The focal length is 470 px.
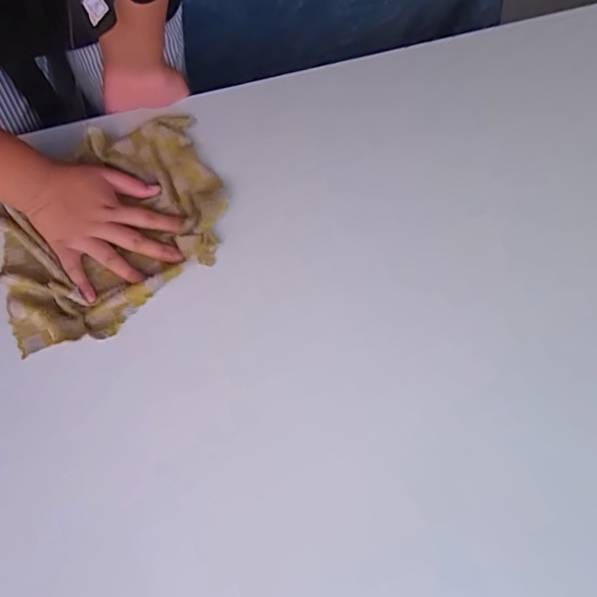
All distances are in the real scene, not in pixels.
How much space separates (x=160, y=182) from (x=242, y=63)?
0.552 metres

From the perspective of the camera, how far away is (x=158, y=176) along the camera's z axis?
50.0 cm

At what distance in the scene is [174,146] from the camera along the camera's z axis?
51.4cm

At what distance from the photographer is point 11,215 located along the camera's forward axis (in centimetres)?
46.1

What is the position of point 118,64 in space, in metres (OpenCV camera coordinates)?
(-0.182, -0.237, 0.472)

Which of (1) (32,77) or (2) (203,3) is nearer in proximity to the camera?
(1) (32,77)

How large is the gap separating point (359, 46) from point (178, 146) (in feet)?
2.412

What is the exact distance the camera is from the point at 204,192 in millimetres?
494

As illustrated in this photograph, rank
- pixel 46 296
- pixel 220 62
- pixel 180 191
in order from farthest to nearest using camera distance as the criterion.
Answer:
pixel 220 62 → pixel 180 191 → pixel 46 296

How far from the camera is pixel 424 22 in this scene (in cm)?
109.2

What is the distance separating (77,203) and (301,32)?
715 mm

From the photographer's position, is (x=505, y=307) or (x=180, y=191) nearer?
(x=180, y=191)

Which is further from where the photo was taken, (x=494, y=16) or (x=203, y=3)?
(x=494, y=16)

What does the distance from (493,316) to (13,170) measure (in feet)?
3.584

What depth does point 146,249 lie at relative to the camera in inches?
18.27

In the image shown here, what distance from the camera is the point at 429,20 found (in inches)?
42.91

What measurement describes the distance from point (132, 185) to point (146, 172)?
27 millimetres

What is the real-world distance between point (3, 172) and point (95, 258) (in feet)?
0.359

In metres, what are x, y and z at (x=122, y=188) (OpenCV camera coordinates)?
(-0.183, -0.114, 0.480)

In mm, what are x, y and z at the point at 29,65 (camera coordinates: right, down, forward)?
(-273, -237, 466)

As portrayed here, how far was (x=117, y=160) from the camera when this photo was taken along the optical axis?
0.495 metres

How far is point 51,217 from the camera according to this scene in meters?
0.449

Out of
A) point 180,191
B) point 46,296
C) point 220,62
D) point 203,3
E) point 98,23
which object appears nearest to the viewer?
point 98,23
